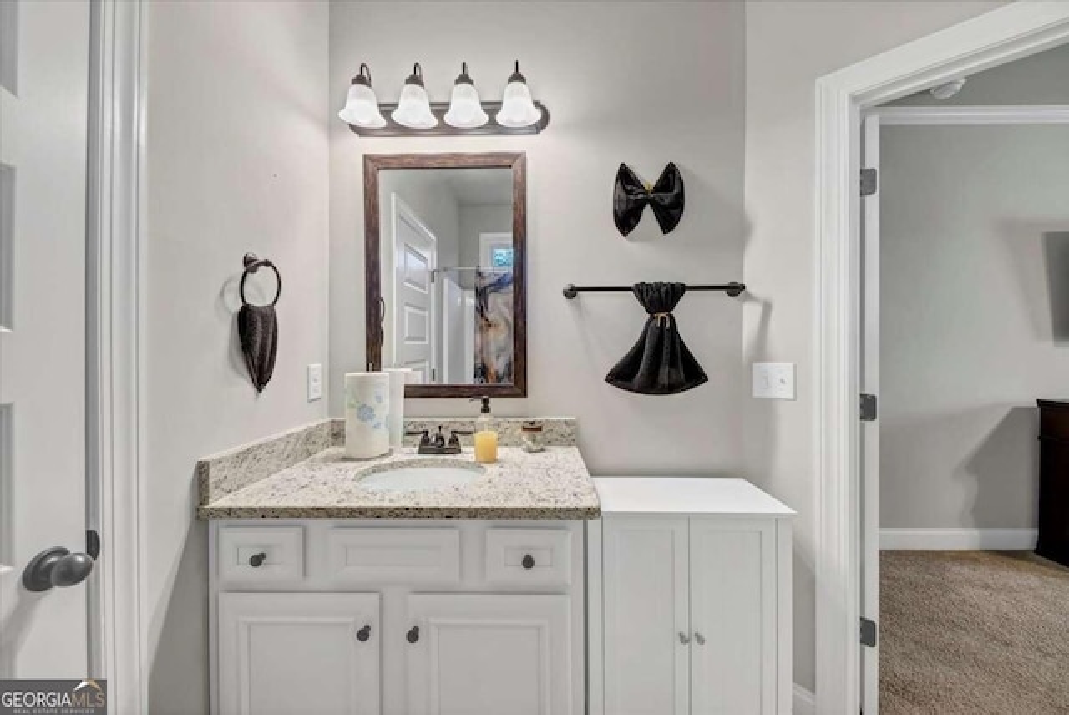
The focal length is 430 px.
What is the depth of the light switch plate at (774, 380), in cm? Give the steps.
Edges: (752, 380), (795, 380)
Physical span ≈ 15.2 cm
Span in pixels = 795 - 752 = 43 px
Distance = focal length · physical span / span in pixels = 430 · 15.2 / 43 = 152.0 cm
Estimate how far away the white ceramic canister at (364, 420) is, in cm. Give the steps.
Edges: (367, 371), (367, 459)
Physical span ≈ 29.1 cm
Span in pixels = 459 - 371 = 88 px
Distance = focal length · physical span / span in pixels = 430 · 29.1 / 88 = 142.2 cm
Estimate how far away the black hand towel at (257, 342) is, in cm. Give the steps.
Edges: (257, 305), (257, 391)
Physical span ≈ 24.0 cm
Span in pixels = 391 - 305 = 86 px
Distance = focal length · physical span / span in pixels = 430 · 24.0 / 86 = 120.0 cm
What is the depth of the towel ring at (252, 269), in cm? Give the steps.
Edges: (248, 252), (248, 303)
Physical span ≈ 13.9 cm
Span in pixels = 303 - 252 = 51 px
Distance = focal length · physical span / span in pixels = 430 · 13.9 / 51 = 117.2 cm
